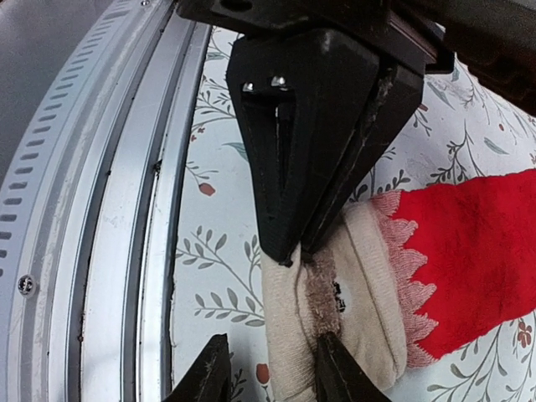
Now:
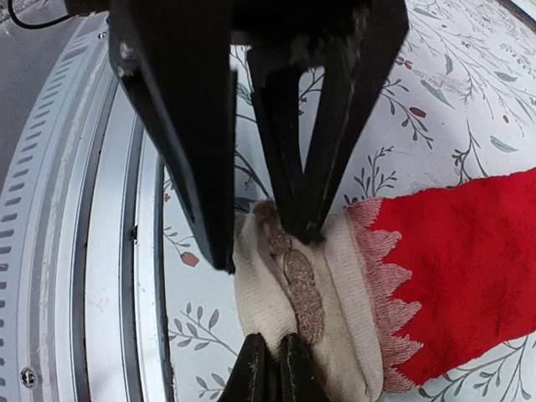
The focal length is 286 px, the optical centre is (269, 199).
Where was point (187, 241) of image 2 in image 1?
[207, 174]
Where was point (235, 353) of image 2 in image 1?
[236, 274]
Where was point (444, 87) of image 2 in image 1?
[447, 91]
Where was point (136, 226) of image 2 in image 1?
[159, 161]
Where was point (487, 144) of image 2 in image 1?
[481, 143]
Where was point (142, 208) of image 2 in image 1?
[169, 144]
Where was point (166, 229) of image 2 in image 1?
[189, 162]
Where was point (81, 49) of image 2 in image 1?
[123, 12]
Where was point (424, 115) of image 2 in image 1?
[426, 109]
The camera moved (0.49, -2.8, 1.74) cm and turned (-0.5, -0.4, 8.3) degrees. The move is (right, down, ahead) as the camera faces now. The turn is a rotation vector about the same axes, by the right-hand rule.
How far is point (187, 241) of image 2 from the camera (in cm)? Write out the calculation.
In image 1: (207, 174)
Lens distortion: small
Corrected for the turn = (207, 174) rotated by (0.5, 0.4, -8.3) degrees = (206, 181)
Disparity in y = 181 - 241 = -60 px
Pixels from centre = 181 - 199 = -18 px
Depth = (focal length * move down - pixels from centre * move ahead) / disparity = (286 * (-2.8) - (-18) * 1.74) / (-60) = (-800.8 - (-31.32)) / (-60) = -769.48 / (-60) = 12.8 cm
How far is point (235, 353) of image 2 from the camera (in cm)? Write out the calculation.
In image 1: (236, 274)
Lens distortion: too large to triangulate
Depth by eye: about 10.1 cm
